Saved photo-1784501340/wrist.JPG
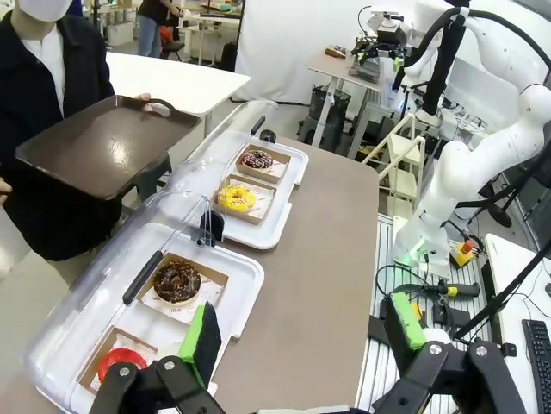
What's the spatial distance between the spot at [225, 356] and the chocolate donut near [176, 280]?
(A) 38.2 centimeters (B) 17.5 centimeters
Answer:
B
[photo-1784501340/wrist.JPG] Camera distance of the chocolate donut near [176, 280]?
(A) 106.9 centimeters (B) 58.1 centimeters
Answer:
B
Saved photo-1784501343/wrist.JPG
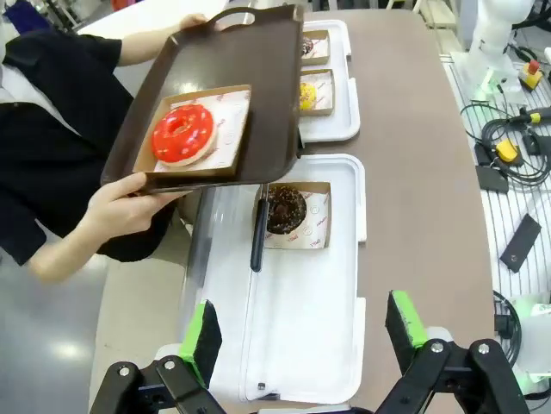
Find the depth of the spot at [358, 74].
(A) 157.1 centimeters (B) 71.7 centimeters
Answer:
B
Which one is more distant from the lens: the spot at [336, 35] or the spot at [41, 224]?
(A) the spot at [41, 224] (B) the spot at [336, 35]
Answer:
B
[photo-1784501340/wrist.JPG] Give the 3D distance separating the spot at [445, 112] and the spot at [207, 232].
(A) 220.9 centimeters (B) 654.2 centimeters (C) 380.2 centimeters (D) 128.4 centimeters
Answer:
A
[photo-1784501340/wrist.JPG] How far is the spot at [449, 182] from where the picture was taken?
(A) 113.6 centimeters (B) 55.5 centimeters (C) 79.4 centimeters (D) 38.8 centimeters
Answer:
C
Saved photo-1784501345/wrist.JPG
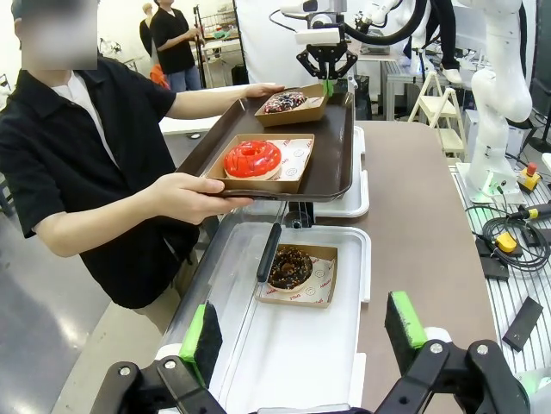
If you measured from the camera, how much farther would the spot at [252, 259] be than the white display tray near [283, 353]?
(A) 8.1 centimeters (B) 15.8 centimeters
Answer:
B
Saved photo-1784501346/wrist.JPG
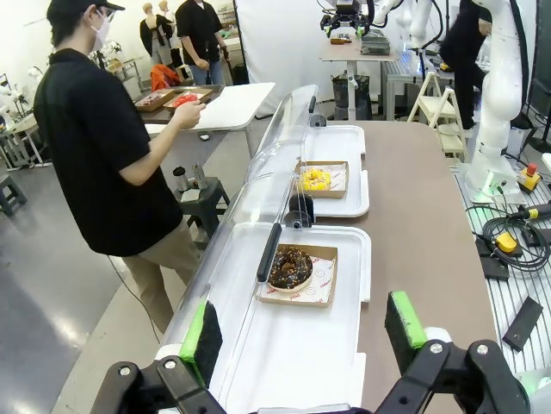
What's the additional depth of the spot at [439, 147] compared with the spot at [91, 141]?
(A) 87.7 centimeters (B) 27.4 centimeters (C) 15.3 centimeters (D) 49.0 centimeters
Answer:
B
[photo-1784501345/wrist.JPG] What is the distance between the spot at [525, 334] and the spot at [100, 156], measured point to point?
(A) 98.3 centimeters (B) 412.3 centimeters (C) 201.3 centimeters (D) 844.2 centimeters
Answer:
A
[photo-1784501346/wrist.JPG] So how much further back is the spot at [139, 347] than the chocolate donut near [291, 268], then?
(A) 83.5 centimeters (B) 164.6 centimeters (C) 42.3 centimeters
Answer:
A
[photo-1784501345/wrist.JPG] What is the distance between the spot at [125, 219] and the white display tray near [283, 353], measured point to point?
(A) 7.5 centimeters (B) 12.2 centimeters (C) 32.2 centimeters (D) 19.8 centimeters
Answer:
C
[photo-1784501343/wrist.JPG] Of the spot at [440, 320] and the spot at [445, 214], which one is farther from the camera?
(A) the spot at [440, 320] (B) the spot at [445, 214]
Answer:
B
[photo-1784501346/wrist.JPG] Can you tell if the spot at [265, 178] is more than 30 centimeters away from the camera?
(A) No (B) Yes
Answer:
B
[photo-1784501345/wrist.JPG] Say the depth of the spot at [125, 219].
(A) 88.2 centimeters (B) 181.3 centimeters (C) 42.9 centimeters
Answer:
C
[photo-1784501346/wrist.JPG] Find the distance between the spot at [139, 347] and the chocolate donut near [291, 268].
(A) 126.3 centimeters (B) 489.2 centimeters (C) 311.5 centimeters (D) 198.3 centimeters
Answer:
A
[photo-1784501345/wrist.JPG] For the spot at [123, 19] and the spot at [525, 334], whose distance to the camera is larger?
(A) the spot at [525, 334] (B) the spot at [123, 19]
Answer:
B
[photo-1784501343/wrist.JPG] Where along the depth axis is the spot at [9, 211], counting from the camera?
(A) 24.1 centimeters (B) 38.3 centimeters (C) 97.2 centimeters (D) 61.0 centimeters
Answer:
B
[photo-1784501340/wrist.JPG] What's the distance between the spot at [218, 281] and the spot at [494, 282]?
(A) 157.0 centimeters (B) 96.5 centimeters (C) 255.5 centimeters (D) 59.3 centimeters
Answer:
B
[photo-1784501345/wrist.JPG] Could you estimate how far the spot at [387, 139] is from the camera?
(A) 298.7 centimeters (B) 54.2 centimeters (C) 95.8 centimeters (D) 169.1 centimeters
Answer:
C
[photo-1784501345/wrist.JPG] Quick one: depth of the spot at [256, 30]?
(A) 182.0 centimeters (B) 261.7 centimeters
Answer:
B
